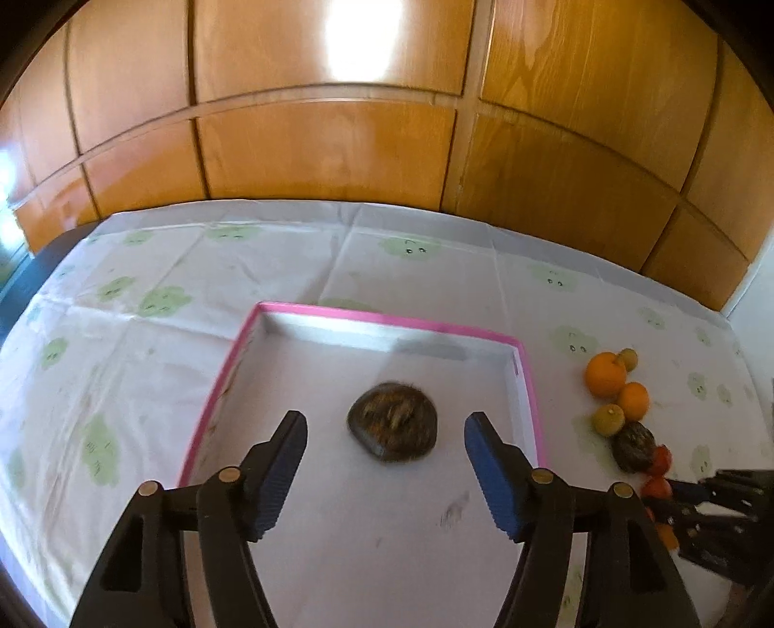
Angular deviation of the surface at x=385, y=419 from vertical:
75°
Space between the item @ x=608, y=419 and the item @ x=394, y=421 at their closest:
13.6 centimetres
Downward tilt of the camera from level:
45°
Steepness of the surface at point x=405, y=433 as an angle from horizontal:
24°
